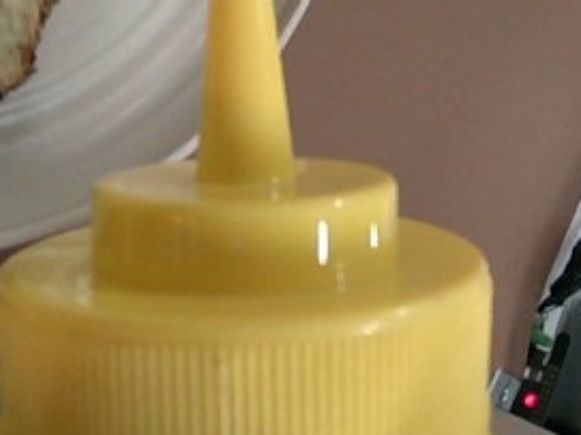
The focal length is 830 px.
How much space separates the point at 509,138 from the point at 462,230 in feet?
0.16

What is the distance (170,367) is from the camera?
0.07m

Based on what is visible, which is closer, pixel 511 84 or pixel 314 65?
pixel 314 65

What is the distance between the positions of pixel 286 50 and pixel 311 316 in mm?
174

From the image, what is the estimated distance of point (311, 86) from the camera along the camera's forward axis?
255 mm

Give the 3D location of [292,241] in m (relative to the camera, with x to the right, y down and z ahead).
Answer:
(0.000, 0.002, 0.083)

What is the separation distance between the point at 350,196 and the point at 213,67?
2.3 cm

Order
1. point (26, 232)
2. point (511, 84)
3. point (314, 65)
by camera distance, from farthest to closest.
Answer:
point (511, 84) > point (314, 65) > point (26, 232)

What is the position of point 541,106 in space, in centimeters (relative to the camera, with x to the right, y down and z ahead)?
(12.0, -5.3, 38.9)

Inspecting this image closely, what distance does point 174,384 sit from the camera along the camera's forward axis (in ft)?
0.25

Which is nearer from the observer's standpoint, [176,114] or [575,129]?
[176,114]

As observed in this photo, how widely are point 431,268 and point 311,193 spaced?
16 mm

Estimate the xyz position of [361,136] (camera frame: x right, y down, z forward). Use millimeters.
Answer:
(24, -28, 283)

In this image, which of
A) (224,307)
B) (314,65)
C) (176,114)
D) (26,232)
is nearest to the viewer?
(224,307)

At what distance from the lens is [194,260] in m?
0.08

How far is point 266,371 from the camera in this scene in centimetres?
7.5

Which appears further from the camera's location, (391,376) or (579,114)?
(579,114)

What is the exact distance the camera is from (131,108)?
7.28 inches

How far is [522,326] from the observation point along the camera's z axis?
0.45m

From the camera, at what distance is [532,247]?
43.4 centimetres

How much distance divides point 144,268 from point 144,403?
15 millimetres

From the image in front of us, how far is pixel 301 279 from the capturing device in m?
0.08
